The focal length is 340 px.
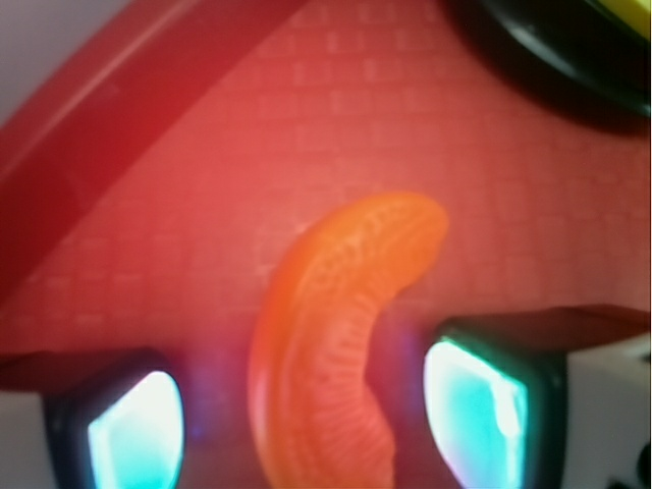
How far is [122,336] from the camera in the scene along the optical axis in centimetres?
7.1

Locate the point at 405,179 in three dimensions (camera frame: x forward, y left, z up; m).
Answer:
(0.075, -0.021, 0.016)

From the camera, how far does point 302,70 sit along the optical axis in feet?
0.257

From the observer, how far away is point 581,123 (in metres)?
0.076

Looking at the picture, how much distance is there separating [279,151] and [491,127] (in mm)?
49

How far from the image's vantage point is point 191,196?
7.4cm

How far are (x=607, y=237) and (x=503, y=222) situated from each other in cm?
2.6

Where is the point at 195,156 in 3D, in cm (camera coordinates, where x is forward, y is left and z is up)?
(7.6, 2.6, 2.1)

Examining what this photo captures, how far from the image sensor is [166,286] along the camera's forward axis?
2.84 inches

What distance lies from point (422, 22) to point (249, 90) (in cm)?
4.6

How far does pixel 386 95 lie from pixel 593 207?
55 mm

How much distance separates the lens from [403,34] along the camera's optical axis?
0.260ft

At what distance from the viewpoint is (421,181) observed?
74 millimetres

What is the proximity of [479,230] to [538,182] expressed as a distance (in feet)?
0.061

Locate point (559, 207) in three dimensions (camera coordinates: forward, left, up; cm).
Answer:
(7.3, -5.7, 1.0)

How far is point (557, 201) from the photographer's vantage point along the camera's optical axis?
7.3 centimetres

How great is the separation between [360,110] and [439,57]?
24 mm

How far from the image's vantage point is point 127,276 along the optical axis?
72 millimetres
